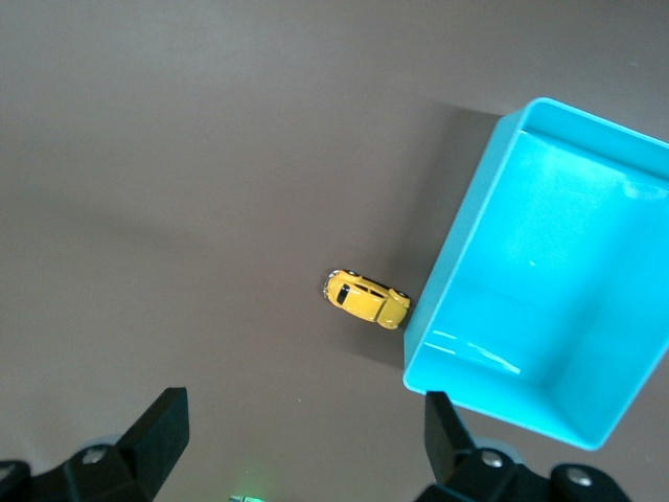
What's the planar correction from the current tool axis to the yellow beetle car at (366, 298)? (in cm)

right 4.9 centimetres, down 3.3 centimetres

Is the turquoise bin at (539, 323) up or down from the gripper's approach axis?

down

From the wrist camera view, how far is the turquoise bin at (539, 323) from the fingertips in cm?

45.0 centimetres

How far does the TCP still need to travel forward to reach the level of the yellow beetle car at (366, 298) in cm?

32.0 centimetres

